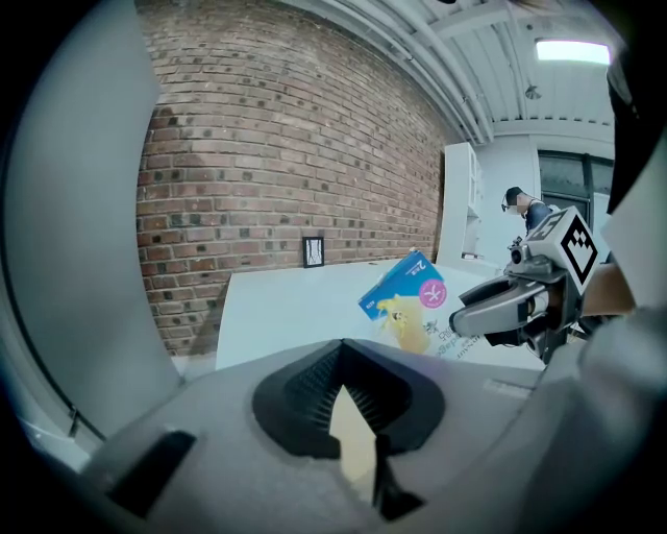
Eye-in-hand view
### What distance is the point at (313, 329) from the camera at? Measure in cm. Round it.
32 cm

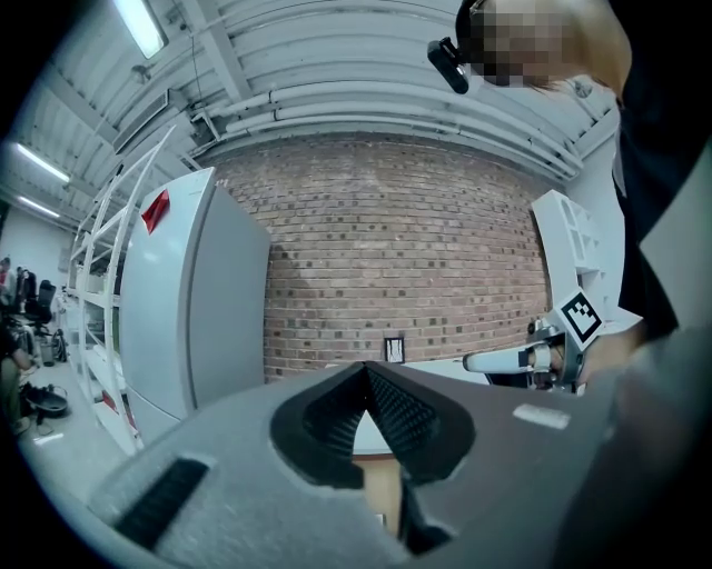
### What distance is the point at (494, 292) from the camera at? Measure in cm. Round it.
99 cm

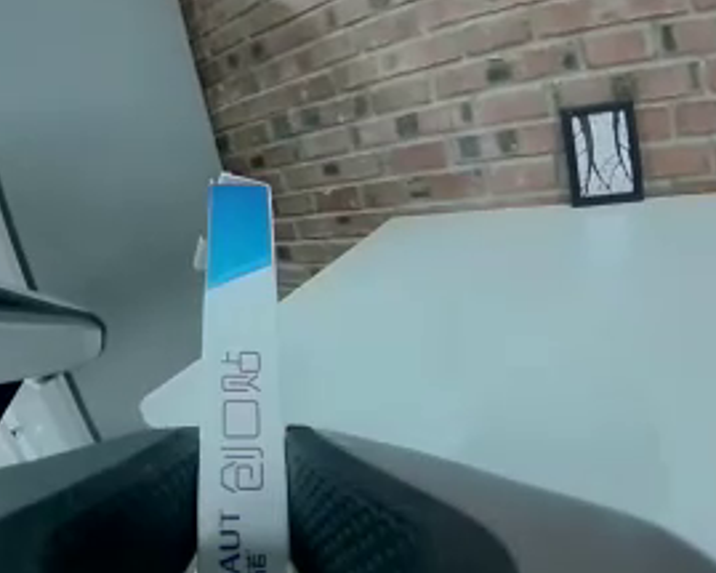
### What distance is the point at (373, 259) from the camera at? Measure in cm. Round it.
61 cm

